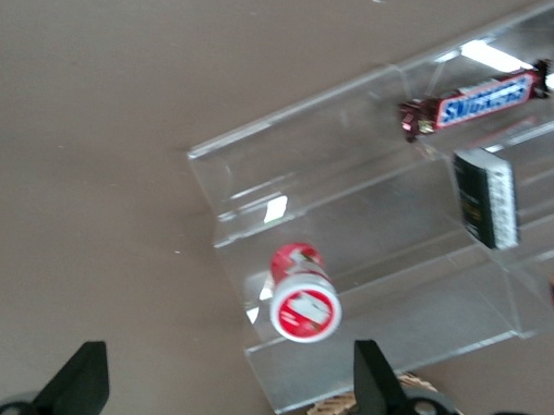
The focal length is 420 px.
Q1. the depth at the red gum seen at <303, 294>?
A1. Around 12.8in.

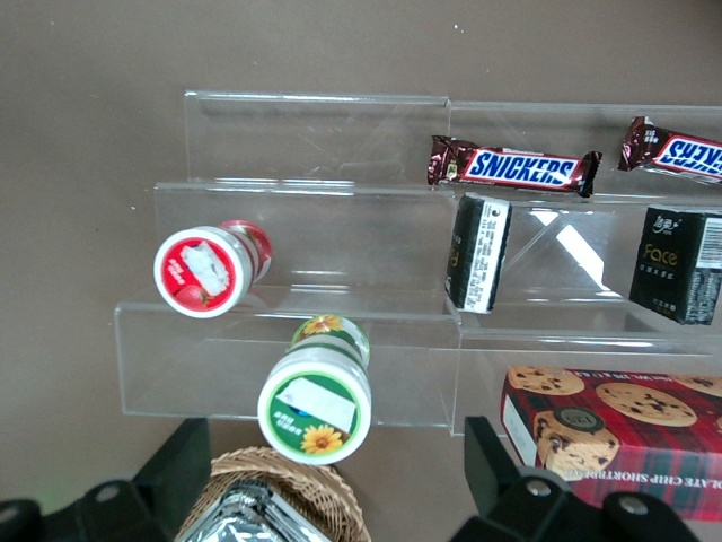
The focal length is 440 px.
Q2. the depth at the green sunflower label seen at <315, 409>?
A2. Around 8.1in.

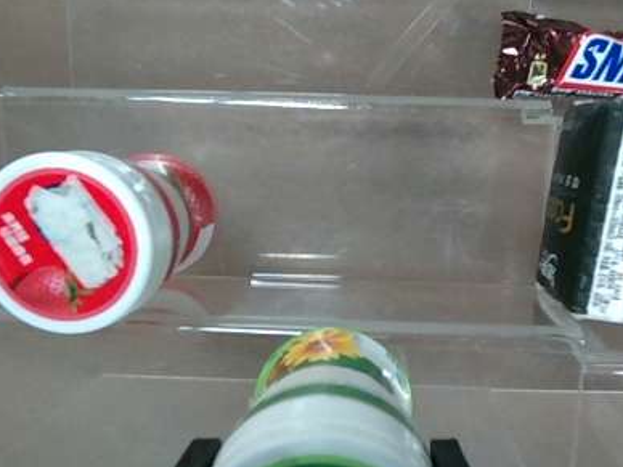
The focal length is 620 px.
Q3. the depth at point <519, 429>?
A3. Around 8.2in.

